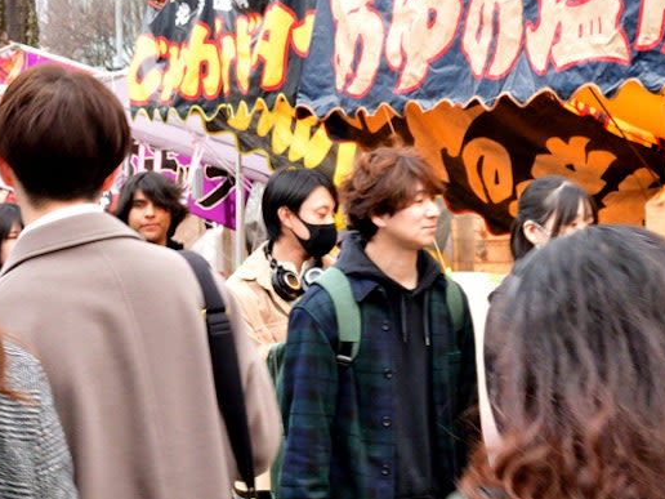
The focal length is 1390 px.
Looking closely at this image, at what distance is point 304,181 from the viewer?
5386mm

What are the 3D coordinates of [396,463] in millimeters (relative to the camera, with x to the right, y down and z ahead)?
(191, 636, 4217)

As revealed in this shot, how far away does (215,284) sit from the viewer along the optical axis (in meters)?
3.28

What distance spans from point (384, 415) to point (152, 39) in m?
5.98

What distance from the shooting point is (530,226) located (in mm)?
4745

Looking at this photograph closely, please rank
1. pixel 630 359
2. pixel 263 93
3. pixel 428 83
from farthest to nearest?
pixel 263 93
pixel 428 83
pixel 630 359

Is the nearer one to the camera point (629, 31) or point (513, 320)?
point (513, 320)

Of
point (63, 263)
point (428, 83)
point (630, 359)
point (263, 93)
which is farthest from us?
point (263, 93)

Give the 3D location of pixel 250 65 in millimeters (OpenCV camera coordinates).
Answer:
(-484, -1090, 8162)

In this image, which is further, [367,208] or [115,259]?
[367,208]

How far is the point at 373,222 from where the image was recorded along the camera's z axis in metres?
4.32

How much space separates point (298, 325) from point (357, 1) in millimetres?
3472

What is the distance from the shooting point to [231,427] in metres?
3.25

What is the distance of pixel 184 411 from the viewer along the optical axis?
3.09 meters

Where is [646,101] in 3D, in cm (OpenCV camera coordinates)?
(158, -75, 694)

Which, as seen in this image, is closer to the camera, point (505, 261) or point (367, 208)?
point (367, 208)

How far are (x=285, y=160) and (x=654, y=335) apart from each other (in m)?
6.61

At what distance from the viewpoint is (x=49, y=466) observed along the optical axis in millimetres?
2671

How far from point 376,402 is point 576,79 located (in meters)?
2.11

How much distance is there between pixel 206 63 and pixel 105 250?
581 cm

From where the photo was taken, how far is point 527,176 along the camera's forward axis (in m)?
7.75

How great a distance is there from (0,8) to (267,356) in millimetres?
13329

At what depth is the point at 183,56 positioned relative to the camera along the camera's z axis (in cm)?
913
